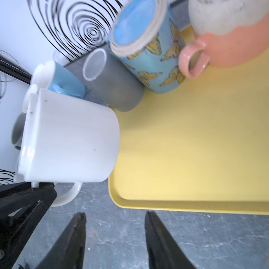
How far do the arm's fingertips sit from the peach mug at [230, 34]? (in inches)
8.3
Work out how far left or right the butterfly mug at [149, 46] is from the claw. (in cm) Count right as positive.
+4.3
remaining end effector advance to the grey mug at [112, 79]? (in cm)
18.7
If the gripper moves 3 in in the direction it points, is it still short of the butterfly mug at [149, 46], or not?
yes
